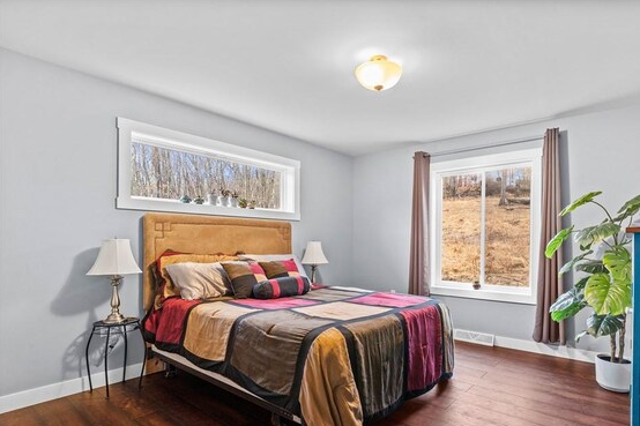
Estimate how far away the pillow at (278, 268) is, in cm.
328.2
